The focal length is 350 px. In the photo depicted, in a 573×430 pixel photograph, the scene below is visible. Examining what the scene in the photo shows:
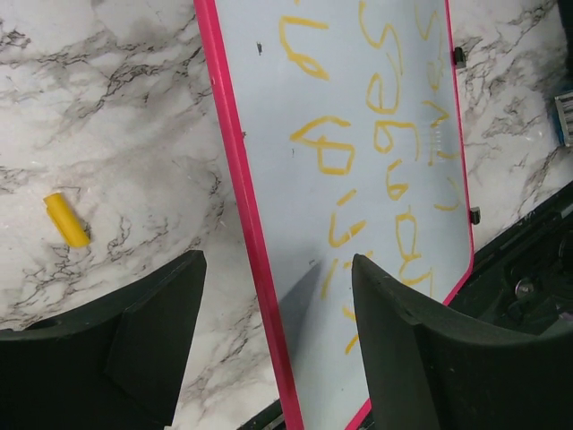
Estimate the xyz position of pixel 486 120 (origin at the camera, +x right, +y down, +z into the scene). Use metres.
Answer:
(0.215, -0.107, 0.377)

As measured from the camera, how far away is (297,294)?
150mm

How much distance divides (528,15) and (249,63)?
40.3 cm

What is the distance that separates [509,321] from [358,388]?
335 mm

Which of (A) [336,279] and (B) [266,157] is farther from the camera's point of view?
(A) [336,279]

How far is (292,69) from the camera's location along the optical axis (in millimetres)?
155

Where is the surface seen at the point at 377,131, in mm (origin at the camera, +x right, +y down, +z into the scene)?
(53, -52, 208)

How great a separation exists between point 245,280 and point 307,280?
0.161 m

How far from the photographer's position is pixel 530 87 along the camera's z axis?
0.393 meters

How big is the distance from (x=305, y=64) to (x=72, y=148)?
188 mm

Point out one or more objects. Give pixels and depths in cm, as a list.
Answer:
- yellow marker cap (67, 219): 24.9 cm

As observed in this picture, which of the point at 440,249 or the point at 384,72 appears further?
the point at 440,249

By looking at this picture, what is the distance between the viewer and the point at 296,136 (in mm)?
155

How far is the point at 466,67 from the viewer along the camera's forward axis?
361 millimetres

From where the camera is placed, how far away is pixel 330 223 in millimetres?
170

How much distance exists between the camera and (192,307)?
13.0cm

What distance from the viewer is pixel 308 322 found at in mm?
155

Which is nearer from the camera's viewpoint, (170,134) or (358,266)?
(358,266)
